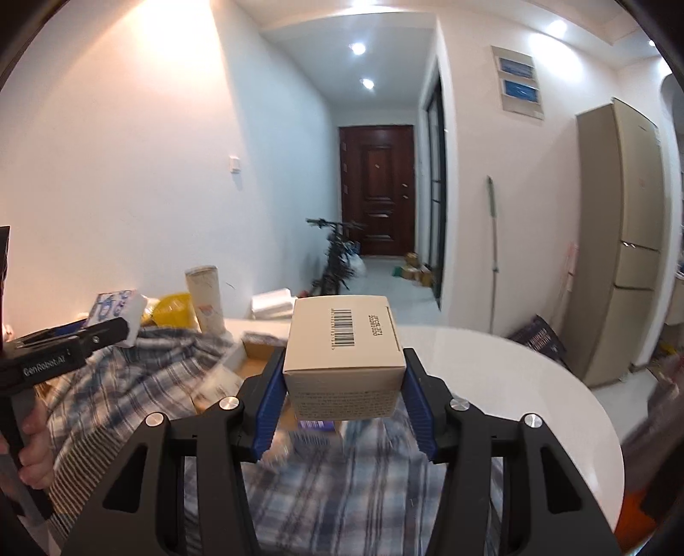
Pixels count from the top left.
<question>Is the cardboard box at 345,365 wider than 0.03 metres in width?</question>
<answer>yes</answer>
<question>As the camera sees it, how much left or right, up or down, and forward or back does the barcode at 340,317 need to travel to get to the cardboard box at 345,365? Measure in m. Positive means left and down and forward.</question>
<answer>(-0.002, 0.016, -0.024)</answer>
